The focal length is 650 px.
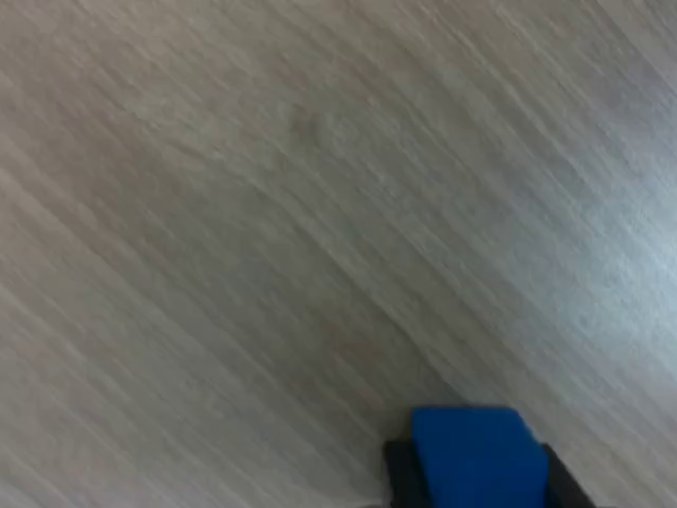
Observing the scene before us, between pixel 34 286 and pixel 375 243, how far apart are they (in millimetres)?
80

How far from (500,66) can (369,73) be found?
0.029m

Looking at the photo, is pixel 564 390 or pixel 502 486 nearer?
pixel 502 486

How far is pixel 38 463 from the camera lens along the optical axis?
0.530 feet

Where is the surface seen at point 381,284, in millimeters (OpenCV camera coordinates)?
(10, 7, 155)

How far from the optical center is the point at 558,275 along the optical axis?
0.156 m

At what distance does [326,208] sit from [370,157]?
0.050 ft

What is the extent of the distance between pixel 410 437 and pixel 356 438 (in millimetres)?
14

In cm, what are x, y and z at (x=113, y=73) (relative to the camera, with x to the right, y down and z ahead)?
(-4.9, -3.9, 14.3)

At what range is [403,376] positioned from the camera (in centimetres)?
16.0

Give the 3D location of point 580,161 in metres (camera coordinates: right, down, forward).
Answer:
(0.056, -0.021, 0.150)

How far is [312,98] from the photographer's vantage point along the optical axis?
145 mm

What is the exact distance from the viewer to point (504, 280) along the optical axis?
0.155m

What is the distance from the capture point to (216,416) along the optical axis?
16.0 cm

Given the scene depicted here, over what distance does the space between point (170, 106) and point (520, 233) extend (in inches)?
3.35

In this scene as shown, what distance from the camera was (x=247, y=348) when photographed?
15.7cm

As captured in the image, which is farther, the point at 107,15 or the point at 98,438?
the point at 98,438

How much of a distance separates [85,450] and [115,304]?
3.8 cm

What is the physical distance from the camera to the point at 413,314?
0.513 feet

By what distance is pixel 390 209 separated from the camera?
15.1cm
